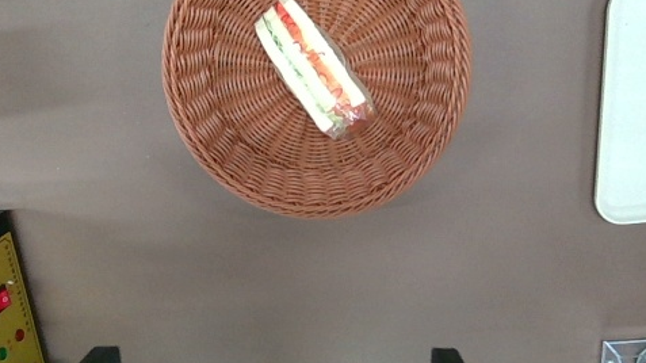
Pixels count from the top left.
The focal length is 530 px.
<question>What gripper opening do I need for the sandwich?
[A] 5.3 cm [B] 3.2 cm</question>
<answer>[A] 5.3 cm</answer>
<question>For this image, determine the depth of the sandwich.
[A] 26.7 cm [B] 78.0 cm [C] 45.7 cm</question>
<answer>[C] 45.7 cm</answer>
